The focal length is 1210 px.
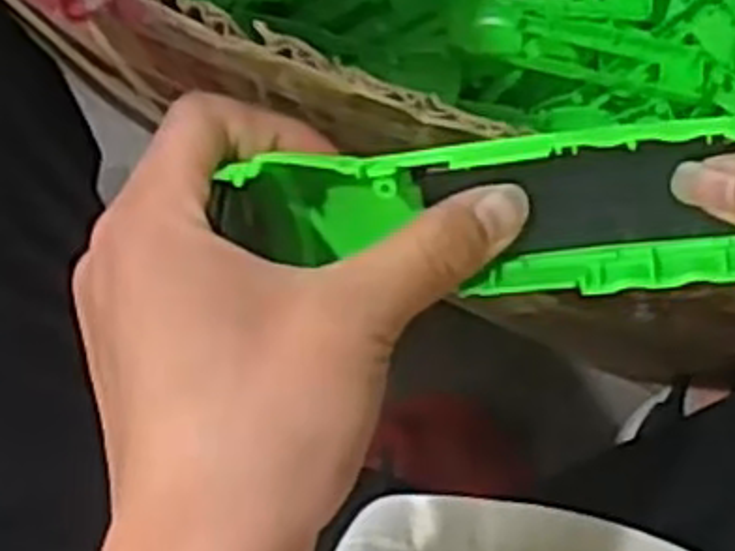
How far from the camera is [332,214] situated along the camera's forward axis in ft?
1.102

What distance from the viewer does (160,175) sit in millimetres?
302

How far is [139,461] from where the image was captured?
286 mm

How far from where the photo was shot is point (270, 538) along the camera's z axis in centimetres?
27.6

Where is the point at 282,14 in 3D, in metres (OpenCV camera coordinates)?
(-0.053, -0.172, 0.820)

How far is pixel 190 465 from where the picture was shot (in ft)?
0.912

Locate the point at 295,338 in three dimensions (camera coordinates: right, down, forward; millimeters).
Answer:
(-15, 14, 285)

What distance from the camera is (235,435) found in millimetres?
276

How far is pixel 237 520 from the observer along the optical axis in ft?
0.899

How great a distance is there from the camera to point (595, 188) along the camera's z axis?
30.3 centimetres

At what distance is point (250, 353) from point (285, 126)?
0.071 metres

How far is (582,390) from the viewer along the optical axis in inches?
40.42

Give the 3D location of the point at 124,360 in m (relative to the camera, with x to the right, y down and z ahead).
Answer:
(-0.054, 0.020, 0.292)

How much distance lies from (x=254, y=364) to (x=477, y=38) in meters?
0.500
